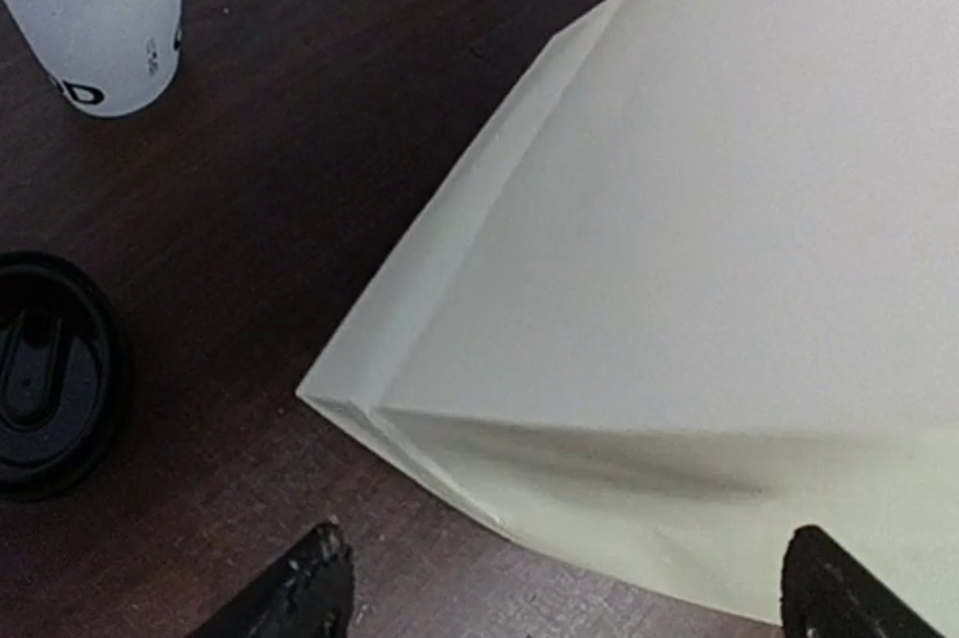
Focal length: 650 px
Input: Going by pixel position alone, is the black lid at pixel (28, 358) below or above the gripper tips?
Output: above
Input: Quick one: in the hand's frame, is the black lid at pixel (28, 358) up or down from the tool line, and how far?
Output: down: 3.1 cm
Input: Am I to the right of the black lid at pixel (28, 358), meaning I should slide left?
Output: yes
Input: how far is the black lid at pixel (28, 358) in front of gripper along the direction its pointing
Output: 8.0 cm
